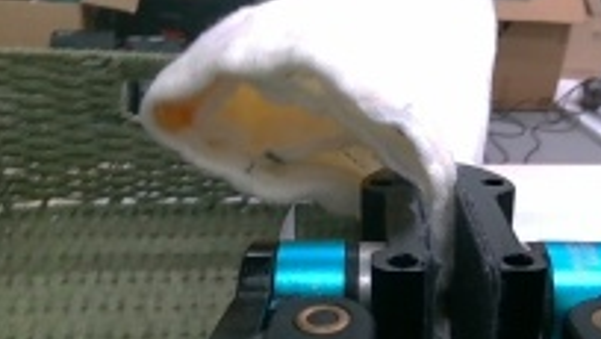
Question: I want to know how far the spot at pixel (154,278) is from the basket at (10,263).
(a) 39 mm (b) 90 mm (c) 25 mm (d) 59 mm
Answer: (b)

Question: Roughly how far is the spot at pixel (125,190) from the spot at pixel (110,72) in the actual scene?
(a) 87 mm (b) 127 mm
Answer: (a)

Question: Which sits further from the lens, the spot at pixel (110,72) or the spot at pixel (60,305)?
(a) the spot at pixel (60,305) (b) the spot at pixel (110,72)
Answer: (b)

